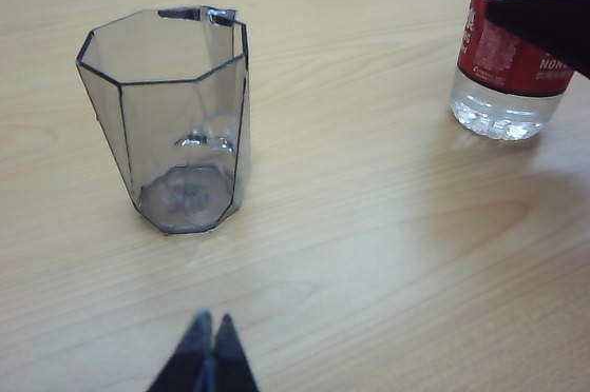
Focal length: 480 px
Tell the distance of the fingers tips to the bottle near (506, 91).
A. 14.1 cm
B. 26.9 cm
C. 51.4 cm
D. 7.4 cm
B
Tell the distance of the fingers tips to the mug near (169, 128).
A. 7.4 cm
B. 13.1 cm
B
